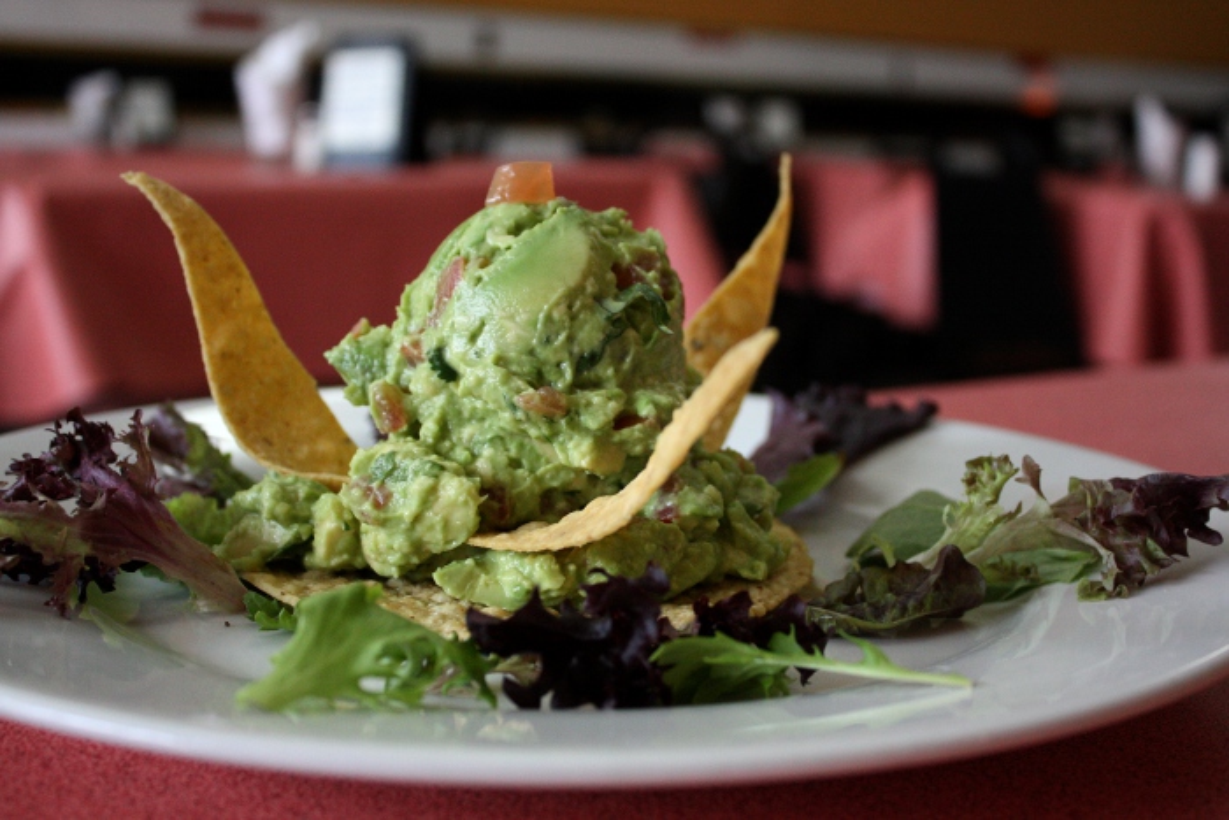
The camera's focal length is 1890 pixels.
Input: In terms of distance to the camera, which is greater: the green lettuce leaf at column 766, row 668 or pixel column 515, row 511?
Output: Pixel column 515, row 511.
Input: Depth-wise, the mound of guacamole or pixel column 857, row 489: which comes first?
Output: Looks like the mound of guacamole.
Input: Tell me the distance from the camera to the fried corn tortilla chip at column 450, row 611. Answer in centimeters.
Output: Depth: 41.9 centimeters.
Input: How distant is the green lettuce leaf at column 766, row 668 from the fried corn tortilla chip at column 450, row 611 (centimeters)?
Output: I'd say 8.4 centimeters.
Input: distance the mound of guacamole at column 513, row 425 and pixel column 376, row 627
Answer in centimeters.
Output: Approximately 8.5 centimeters.
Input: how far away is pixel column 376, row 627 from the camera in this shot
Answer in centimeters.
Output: Depth: 35.5 centimeters.
